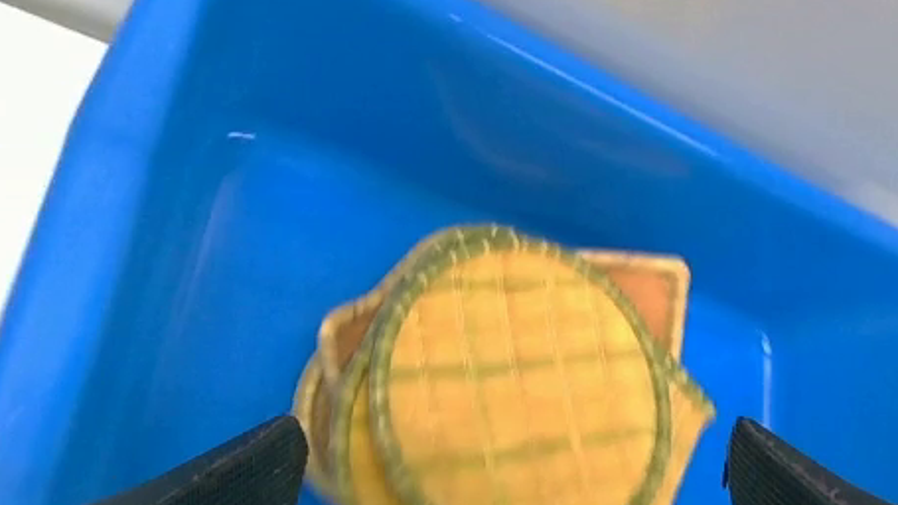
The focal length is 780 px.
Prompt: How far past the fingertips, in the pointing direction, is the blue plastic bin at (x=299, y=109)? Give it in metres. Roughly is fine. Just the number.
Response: 0.27

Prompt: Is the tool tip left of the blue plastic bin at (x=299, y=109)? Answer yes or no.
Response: no

